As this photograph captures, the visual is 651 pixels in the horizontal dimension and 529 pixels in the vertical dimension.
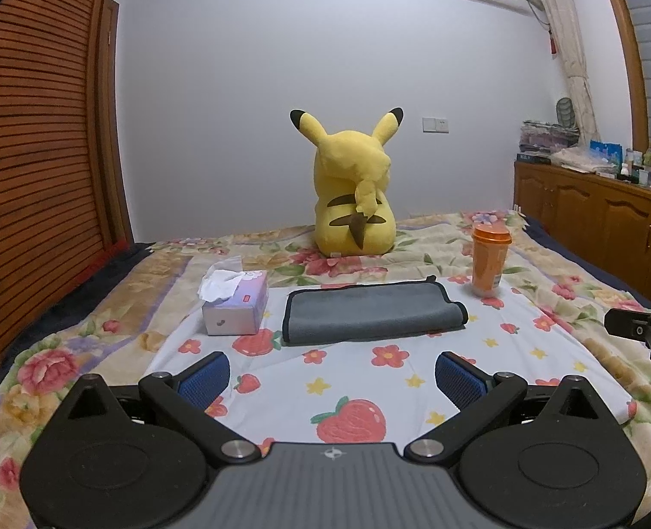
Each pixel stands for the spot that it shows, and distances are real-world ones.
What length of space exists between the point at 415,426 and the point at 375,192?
25.21 inches

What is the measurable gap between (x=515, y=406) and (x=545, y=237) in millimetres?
1155

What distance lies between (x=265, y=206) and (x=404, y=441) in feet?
5.605

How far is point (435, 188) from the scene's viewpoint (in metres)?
1.872

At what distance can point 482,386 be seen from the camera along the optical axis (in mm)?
93

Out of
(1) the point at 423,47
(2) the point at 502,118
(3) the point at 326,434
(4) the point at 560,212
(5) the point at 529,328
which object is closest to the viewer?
(3) the point at 326,434

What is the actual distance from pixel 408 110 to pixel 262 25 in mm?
1018

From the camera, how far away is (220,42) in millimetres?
1488

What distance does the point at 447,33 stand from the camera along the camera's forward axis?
4.950 feet

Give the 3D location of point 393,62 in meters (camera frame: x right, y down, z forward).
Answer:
(0.389, -1.203, 1.592)

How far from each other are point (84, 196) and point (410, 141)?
1.682 metres

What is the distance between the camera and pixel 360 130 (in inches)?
68.37

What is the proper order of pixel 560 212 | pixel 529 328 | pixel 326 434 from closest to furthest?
pixel 326 434 < pixel 529 328 < pixel 560 212

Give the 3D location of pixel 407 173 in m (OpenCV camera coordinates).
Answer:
(0.489, -0.554, 1.838)

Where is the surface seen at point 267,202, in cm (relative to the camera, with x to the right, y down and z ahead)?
(-33.9, -36.8, 184.5)

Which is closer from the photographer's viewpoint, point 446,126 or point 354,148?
point 354,148

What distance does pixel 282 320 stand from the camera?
54.7 cm

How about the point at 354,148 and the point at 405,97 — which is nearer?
the point at 354,148

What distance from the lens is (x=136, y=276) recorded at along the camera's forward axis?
74.7 centimetres

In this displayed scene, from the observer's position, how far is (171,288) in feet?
2.359

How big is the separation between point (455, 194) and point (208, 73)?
169.4cm

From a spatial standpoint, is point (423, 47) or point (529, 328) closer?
point (529, 328)

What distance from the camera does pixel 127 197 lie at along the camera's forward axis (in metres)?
1.762
